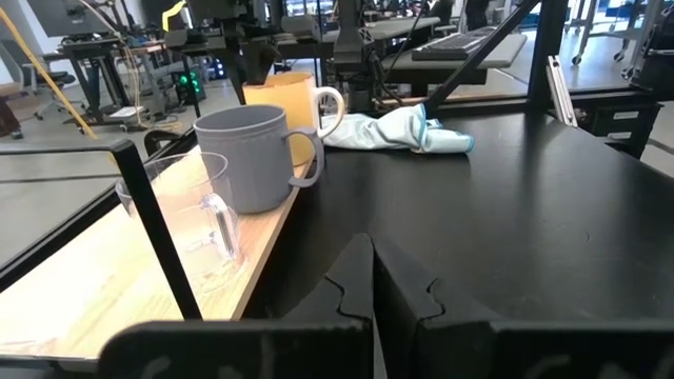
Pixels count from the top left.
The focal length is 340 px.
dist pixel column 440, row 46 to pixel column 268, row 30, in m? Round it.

0.72 m

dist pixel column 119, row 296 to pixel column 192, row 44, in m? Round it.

0.30 m

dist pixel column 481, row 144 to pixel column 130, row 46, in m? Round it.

4.18 m

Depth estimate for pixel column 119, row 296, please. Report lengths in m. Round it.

0.25 m

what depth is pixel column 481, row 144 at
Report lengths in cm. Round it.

56 cm

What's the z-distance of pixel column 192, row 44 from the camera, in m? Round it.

0.41 m

